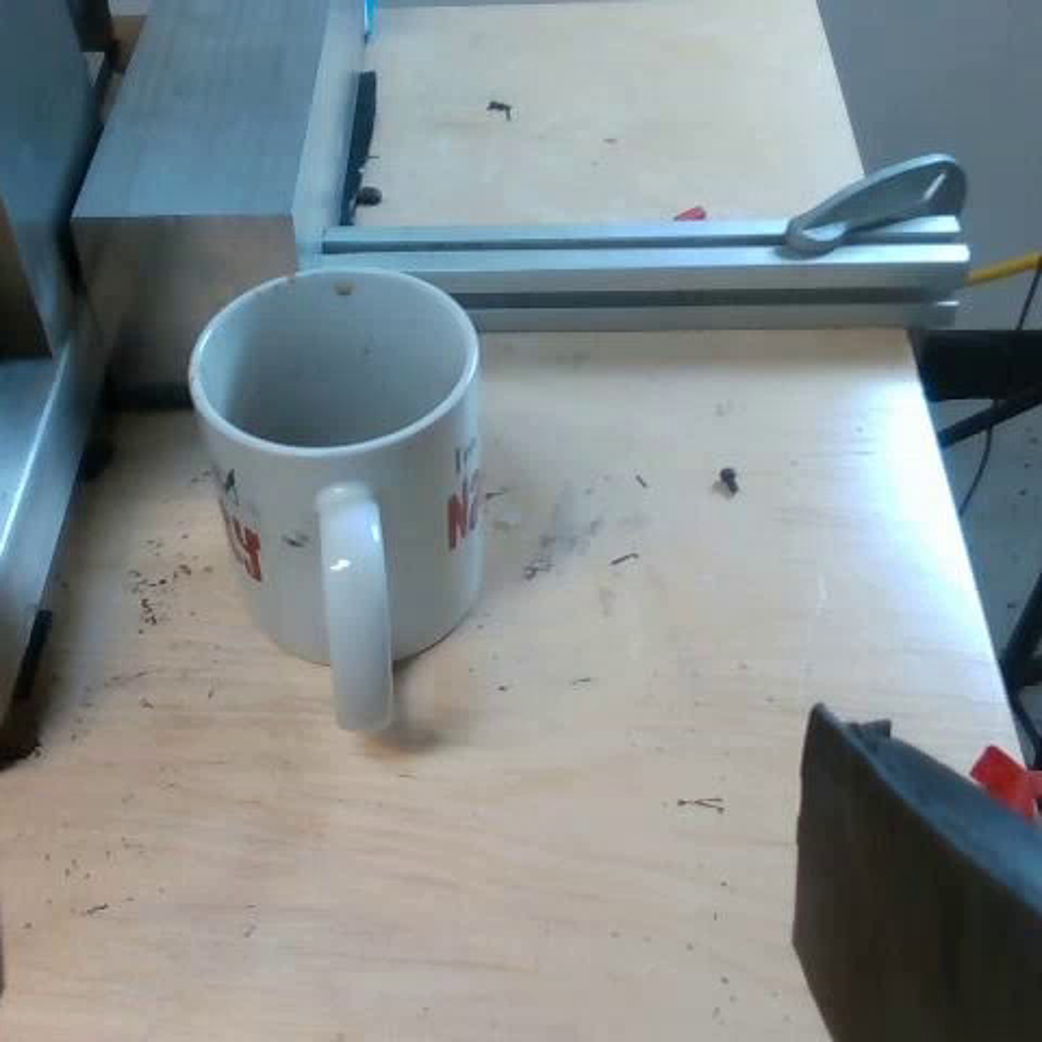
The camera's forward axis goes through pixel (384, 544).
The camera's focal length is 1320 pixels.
Report x, y, z in cm for the white mug, relative to the camera, with axes x right, y down, z forward. -> (-1.2, -2.1, 35.4)
